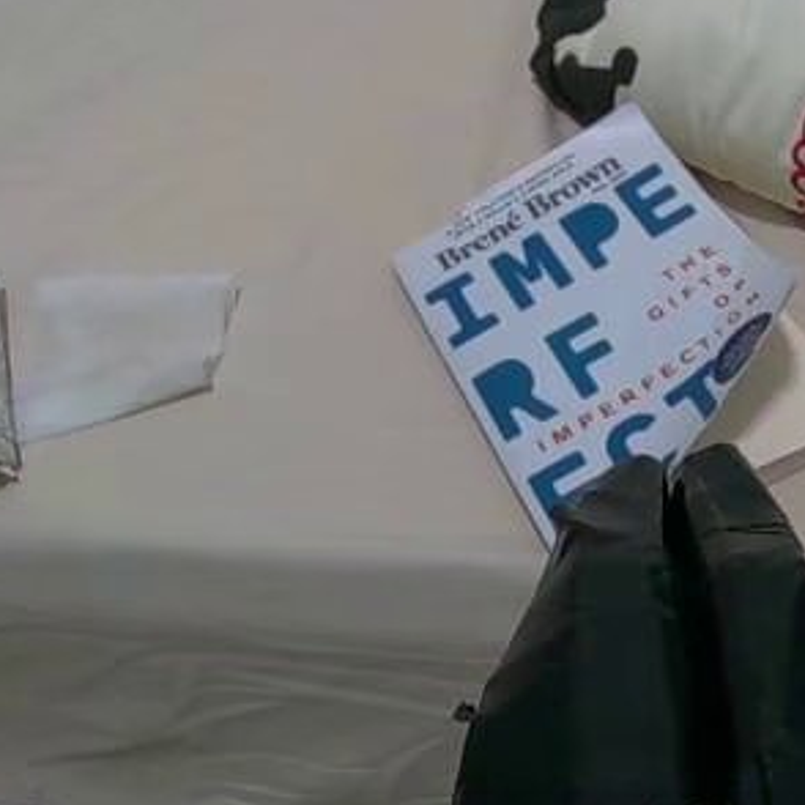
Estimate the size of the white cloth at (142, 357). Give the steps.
Real size ≈ 9.7 cm
Edges: (12, 360), (220, 356)
Size in the image = √((220 − 12)² + (360 − 356)²) = 208 px
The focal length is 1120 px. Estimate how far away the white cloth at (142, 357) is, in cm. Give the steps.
Distance from the camera = focal length × real size / size in the image = 1120 × 9.7 / 208 = 52.2 cm
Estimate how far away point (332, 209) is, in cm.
56.7
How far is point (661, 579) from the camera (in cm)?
7.8
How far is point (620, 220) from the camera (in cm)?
51.2
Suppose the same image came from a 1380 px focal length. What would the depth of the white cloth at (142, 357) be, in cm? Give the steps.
Distance from the camera = focal length × real size / size in the image = 1380 × 9.7 / 208 = 64.4 cm
